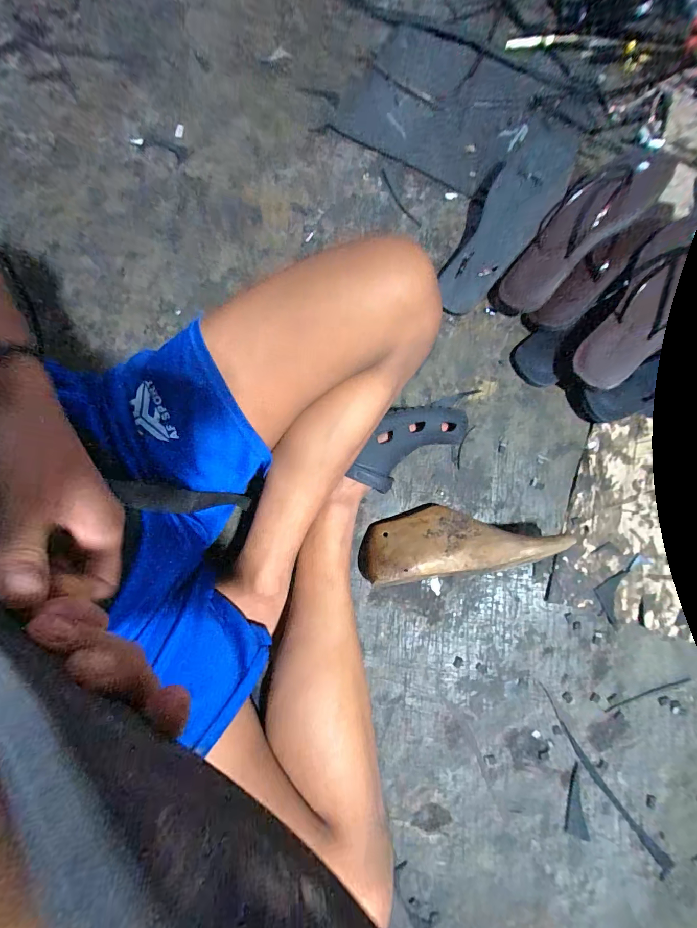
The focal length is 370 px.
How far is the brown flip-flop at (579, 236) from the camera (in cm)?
51.2
